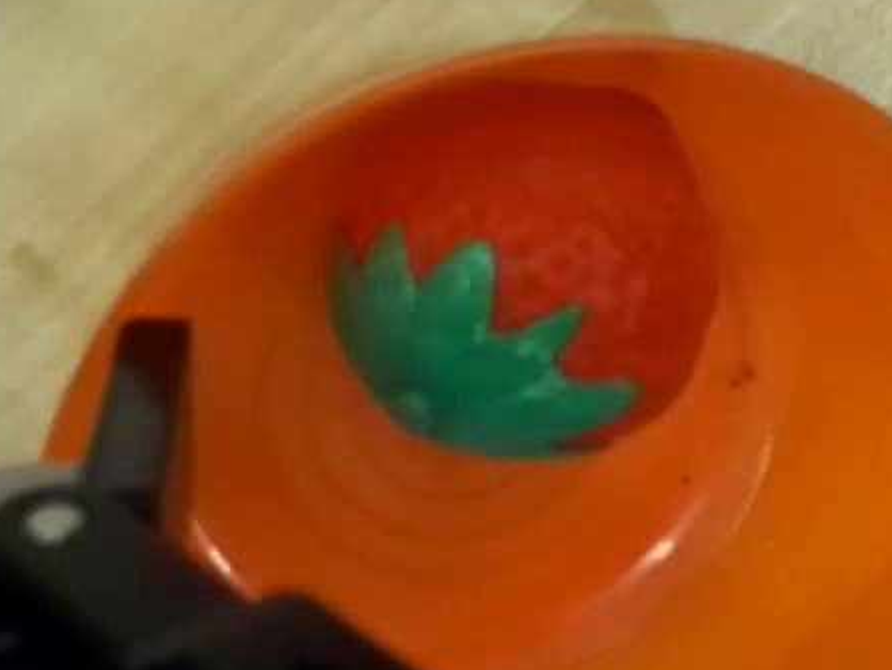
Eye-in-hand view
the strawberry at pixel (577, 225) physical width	4.9 centimetres.
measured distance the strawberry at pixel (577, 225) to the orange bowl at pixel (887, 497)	6.3 centimetres.
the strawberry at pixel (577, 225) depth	17.7 centimetres.
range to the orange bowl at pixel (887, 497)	20.0 centimetres.
